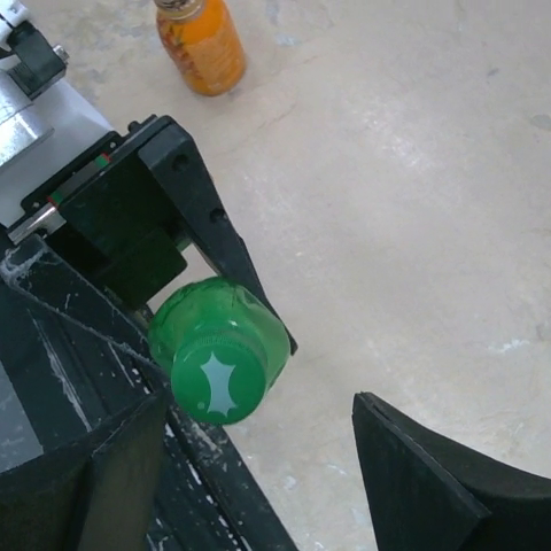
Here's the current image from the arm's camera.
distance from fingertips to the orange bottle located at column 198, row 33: 35.2 cm
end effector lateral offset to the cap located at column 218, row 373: 1.2 cm to the left
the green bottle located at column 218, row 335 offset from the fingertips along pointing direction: 1.7 cm
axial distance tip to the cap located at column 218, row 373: 0.8 cm
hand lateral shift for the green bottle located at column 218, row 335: 1.2 cm to the left
